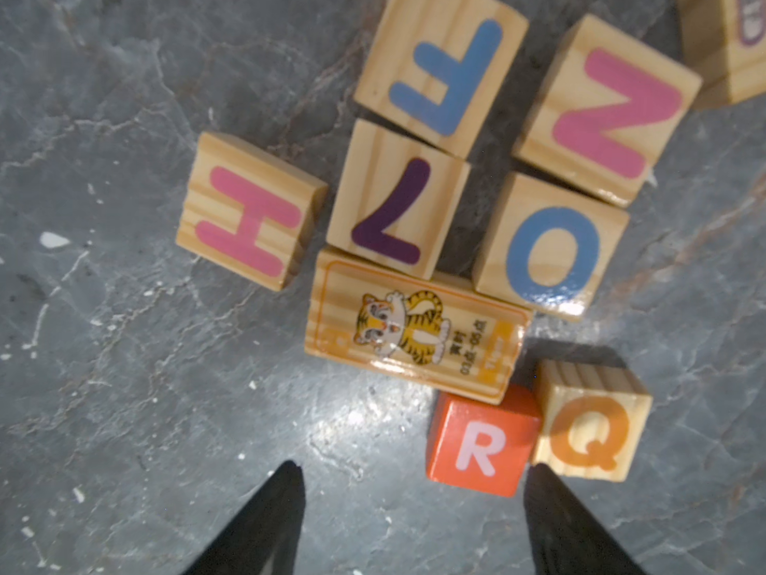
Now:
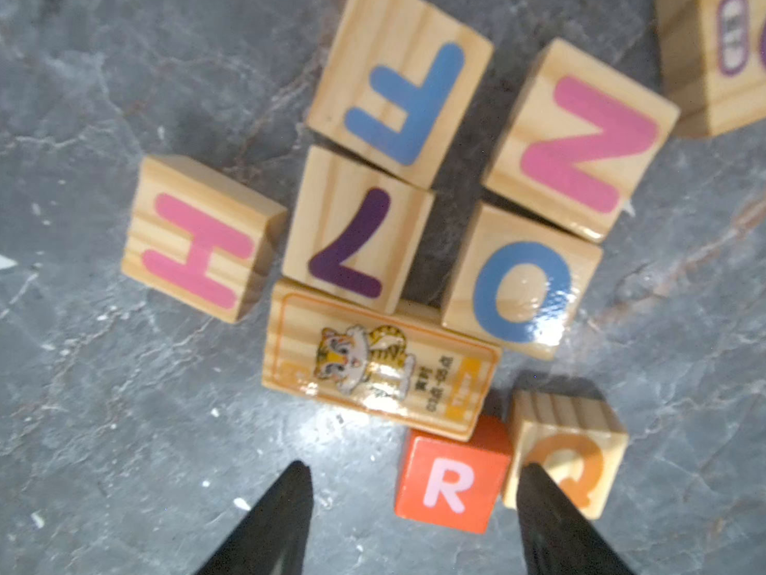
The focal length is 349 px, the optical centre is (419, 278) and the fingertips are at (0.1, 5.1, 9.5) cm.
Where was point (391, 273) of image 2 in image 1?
[429, 240]
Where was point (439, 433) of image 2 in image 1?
[472, 397]
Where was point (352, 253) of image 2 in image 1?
[393, 221]
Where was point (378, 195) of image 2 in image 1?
[418, 164]
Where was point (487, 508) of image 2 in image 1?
[517, 471]
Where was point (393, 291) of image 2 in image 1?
[431, 257]
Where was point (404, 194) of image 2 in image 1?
[443, 164]
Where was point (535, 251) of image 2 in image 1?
[566, 216]
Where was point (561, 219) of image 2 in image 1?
[590, 186]
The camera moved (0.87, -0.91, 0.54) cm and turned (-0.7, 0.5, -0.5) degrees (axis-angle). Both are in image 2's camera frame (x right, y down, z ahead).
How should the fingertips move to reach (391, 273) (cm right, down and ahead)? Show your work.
Match in image 1: (429, 240)
Lens distortion: small
Without the rotation = (429, 240) rotated by (0.7, -0.5, 0.5) degrees = (426, 236)
Disparity in y = 236 - 273 = -37 px
Pixels from centre = 236 - 278 = -42 px
Depth = (focal length * move down - pixels from centre * move ahead) / disparity = (349 * (-0.91) - (-42) * 0.54) / (-37) = (-317.59 - (-22.68)) / (-37) = -294.91 / (-37) = 8.0 cm
Right of the camera = (x - centre x) * depth / focal length = (391 - 419) * 8.0 / 349 = -0.6 cm
Down from the camera = (y - centre y) * depth / focal length = (273 - 278) * 8.0 / 349 = -0.1 cm
Offset = (right, down, depth) - fingertips = (-0.6, -0.1, 8.0) - (0.1, 5.1, 9.5) = (-0.7, -5.2, -1.5) cm
Between the fingers? no
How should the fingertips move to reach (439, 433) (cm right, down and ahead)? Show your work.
Match in image 1: (472, 397)
Lens distortion: small
Without the rotation = (472, 397) rotated by (0.7, -0.5, 0.5) degrees = (468, 393)
Disparity in y = 393 - 433 = -40 px
Pixels from centre = 393 - 278 = 115 px
Depth = (focal length * move down - pixels from centre * move ahead) / disparity = (349 * (-0.91) - 115 * 0.54) / (-40) = (-317.59 - 62.1) / (-40) = -379.69 / (-40) = 9.5 cm
Right of the camera ~ 0.5 cm
Down from the camera ~ 3.9 cm
Offset = (right, down, depth) - fingertips = (0.5, 3.9, 9.5) - (0.1, 5.1, 9.5) = (0.4, -1.2, 0.0) cm
Between the fingers? maybe
